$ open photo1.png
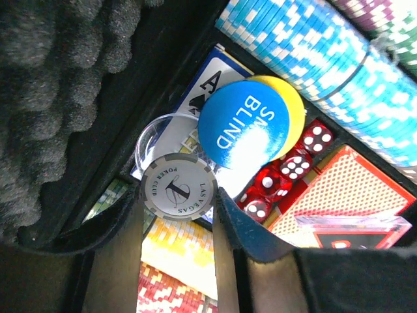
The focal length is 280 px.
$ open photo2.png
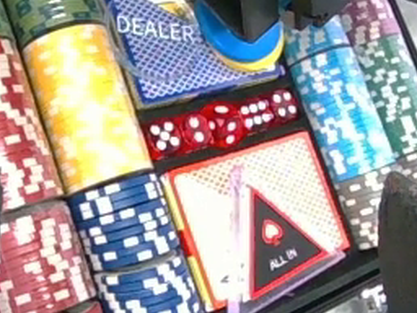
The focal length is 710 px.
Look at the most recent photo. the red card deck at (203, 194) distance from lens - 13.0 inches
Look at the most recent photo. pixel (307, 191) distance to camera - 14.2 inches
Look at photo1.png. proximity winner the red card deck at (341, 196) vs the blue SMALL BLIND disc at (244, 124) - the blue SMALL BLIND disc
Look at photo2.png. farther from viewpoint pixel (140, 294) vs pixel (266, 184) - pixel (266, 184)
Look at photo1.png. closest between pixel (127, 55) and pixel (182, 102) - pixel (127, 55)
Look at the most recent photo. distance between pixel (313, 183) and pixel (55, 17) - 6.1 inches
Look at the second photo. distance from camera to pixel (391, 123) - 15.6 inches
